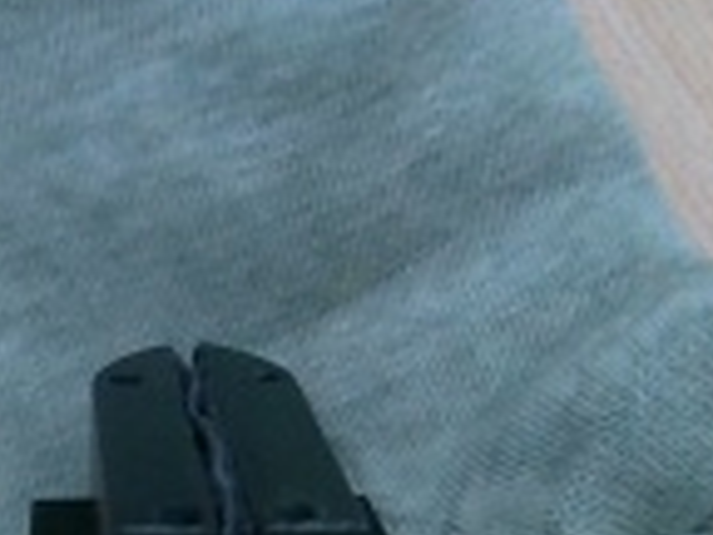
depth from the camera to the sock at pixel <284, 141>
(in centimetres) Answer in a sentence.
From the lens, the sock at pixel <284, 141> is about 11.9 centimetres away.
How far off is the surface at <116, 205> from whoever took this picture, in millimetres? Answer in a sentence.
The camera sees the surface at <116, 205> at a depth of 117 millimetres.
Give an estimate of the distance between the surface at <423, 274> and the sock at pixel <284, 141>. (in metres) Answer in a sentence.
Measured point to point, the surface at <423, 274> and the sock at pixel <284, 141> are 0.021 metres apart.
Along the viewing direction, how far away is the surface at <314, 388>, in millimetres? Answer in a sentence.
From where the picture was taken, the surface at <314, 388> is about 109 millimetres away.
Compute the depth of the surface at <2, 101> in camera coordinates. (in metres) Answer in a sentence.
From the viewpoint of this photo, the surface at <2, 101> is 0.119 metres away.
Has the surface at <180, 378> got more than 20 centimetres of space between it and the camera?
No
